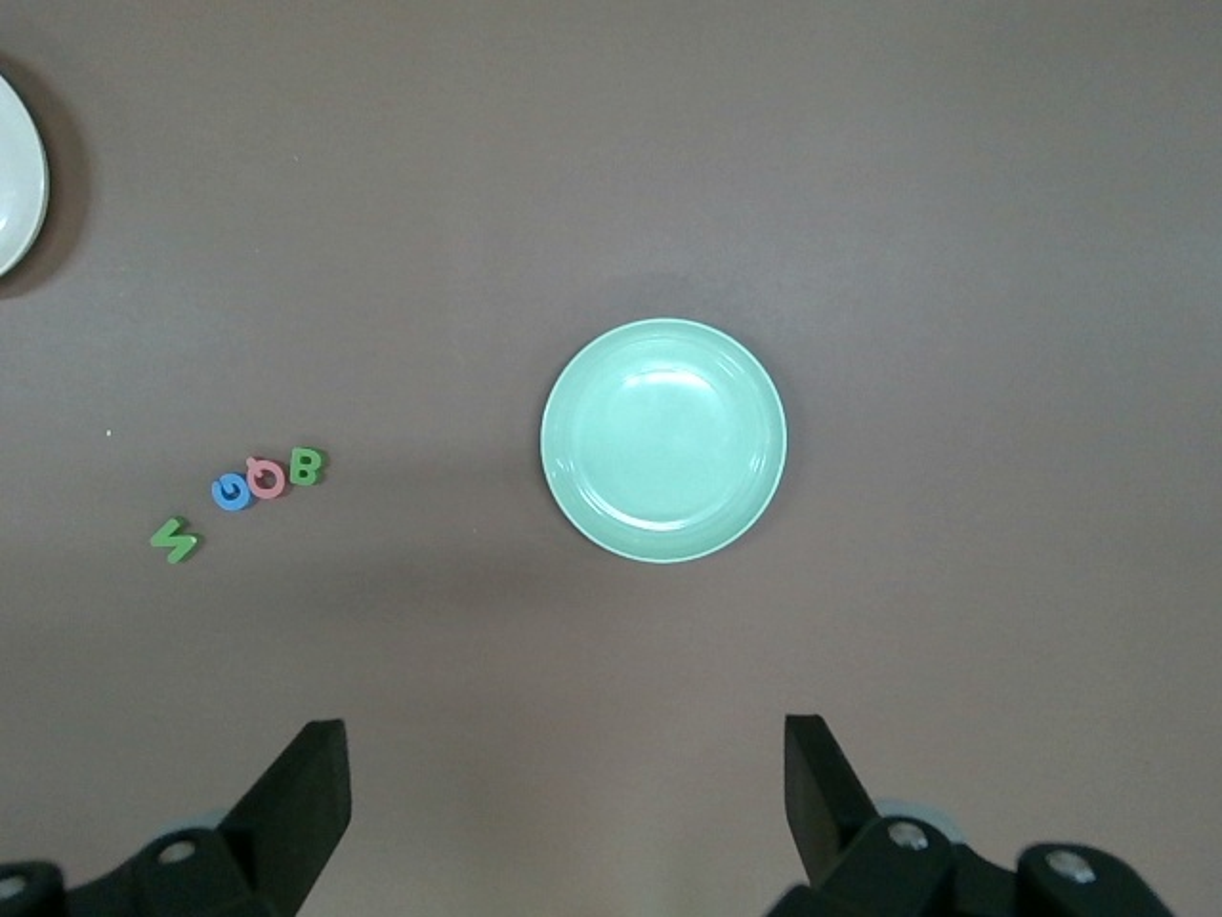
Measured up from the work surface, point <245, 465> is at 0.0 inches.
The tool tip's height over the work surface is 18.2 inches.
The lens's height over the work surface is 24.3 inches.
